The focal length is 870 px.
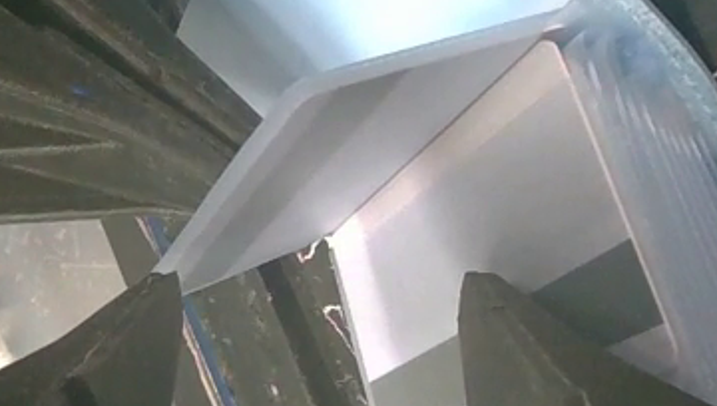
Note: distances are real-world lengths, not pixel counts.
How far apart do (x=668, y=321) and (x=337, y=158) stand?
54mm

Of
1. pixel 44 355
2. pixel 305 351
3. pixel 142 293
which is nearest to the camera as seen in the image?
pixel 44 355

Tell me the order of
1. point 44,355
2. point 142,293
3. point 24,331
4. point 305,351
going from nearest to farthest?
point 44,355 < point 142,293 < point 305,351 < point 24,331

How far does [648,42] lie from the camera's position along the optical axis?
13.0 centimetres

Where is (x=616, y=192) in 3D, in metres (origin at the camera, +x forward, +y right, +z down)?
(0.123, 0.036, -0.002)

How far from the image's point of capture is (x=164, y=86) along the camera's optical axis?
0.162 m

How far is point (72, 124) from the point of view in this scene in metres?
0.162

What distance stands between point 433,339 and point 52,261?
1.251 feet

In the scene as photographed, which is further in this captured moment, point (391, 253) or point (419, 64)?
point (391, 253)

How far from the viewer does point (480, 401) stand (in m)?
0.131

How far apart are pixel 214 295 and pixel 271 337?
0.130ft

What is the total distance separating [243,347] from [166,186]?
153 millimetres

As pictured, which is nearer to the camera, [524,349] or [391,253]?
[524,349]

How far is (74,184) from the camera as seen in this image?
183mm

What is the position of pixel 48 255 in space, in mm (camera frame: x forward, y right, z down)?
(498, -181, 31)

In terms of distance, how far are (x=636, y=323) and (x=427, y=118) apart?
0.045 meters

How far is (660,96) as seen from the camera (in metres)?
0.129

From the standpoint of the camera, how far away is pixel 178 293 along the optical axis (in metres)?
0.145

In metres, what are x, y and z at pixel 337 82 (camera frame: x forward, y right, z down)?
(0.109, -0.003, -0.015)

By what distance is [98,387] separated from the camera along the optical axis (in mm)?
97

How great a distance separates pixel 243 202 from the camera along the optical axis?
13.1 centimetres

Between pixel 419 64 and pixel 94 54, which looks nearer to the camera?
pixel 419 64

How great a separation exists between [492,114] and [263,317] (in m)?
0.172
